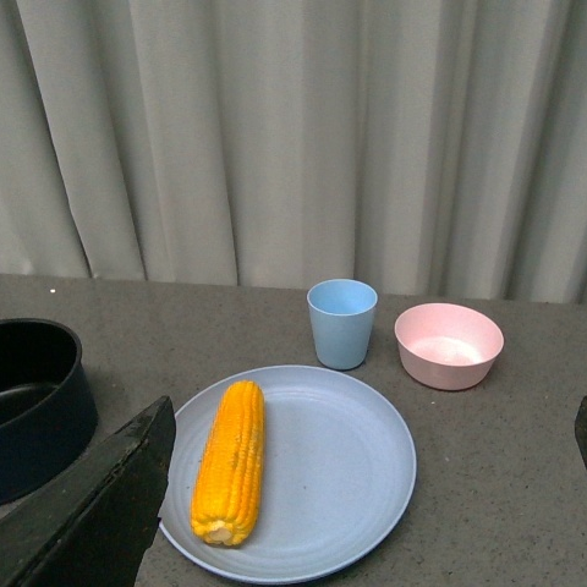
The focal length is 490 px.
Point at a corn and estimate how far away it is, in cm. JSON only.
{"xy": [225, 495], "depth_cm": 35.7}
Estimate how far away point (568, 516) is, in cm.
39.4
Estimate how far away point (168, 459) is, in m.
0.097
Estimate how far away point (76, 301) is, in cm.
69.7
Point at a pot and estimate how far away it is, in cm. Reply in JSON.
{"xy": [14, 402], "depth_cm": 50.3}
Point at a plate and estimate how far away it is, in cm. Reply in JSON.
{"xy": [340, 446], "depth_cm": 45.4}
